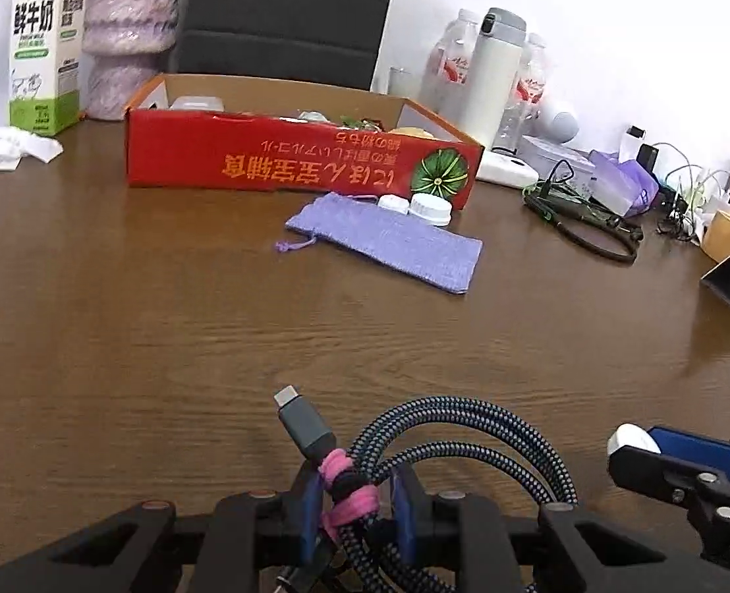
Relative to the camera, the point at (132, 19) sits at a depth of 48.7 cm.
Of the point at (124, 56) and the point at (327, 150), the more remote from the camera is the point at (124, 56).
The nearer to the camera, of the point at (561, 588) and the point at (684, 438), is the point at (561, 588).
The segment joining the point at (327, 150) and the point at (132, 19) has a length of 34.1 cm.
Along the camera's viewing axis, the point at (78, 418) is 18.3 cm out.
